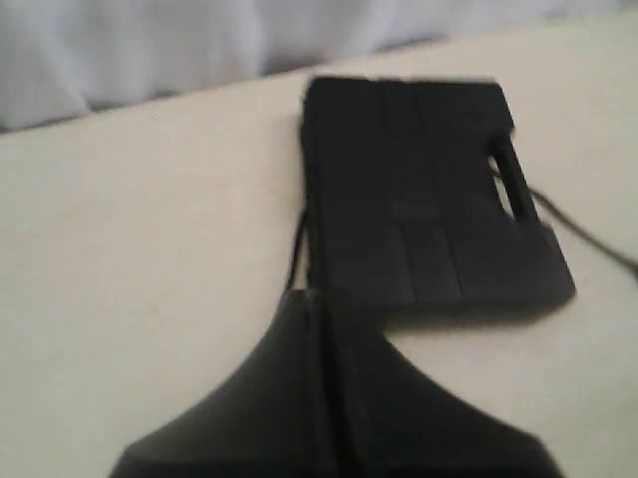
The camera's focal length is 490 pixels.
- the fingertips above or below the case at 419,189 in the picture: below
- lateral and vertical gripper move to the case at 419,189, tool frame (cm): right 9, down 6
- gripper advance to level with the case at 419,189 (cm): 31
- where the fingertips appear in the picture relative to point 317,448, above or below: above
